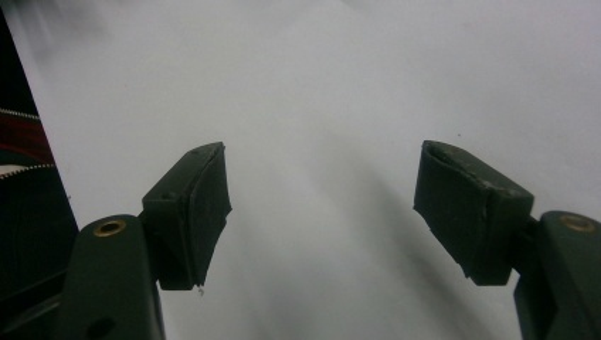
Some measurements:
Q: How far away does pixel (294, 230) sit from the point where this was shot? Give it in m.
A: Somewhere near 0.14 meters.
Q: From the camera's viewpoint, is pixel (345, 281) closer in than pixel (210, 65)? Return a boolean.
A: True
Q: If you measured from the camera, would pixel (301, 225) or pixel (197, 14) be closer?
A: That's pixel (301, 225).
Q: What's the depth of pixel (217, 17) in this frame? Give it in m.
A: 0.21 meters.
